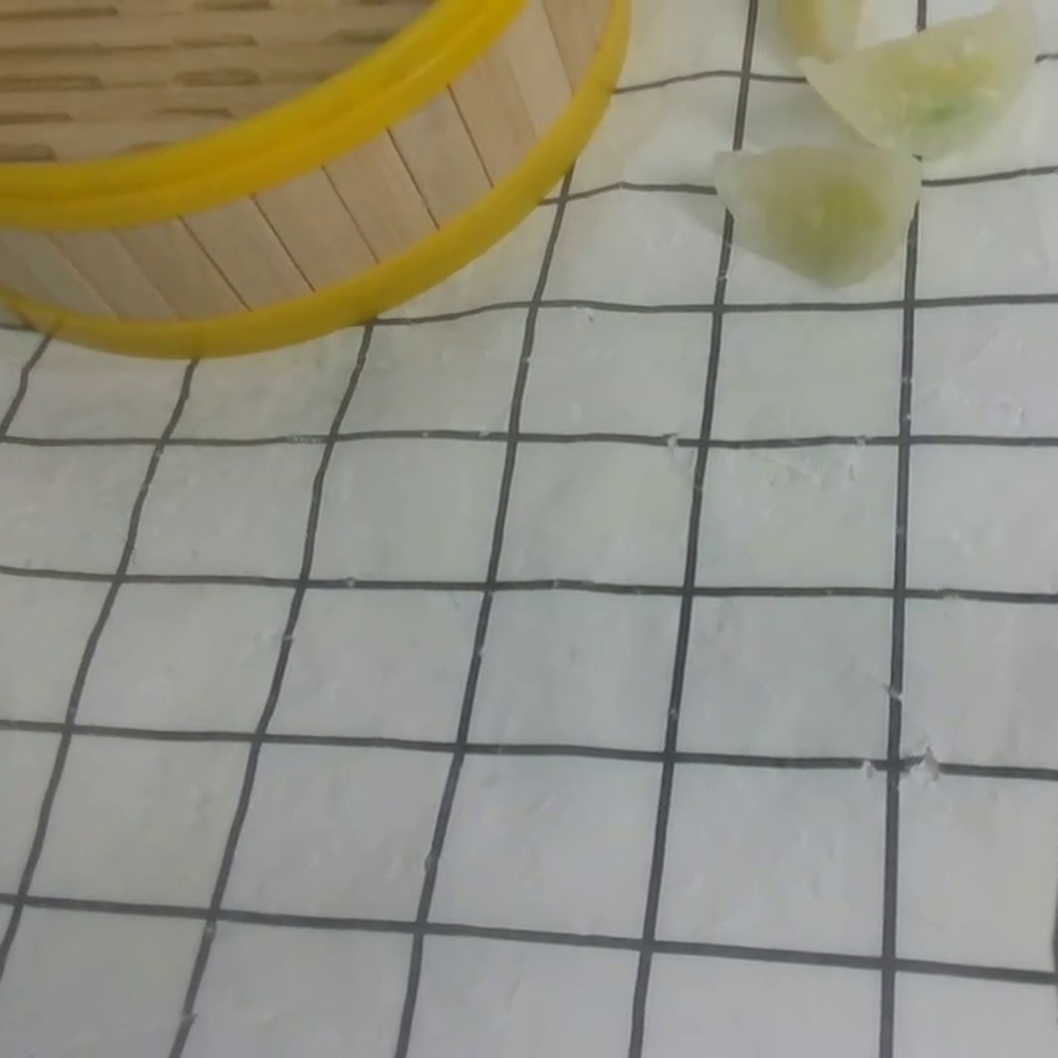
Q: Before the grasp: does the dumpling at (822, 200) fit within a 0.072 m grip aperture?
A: Yes
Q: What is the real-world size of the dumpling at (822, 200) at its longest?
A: About 0.048 m
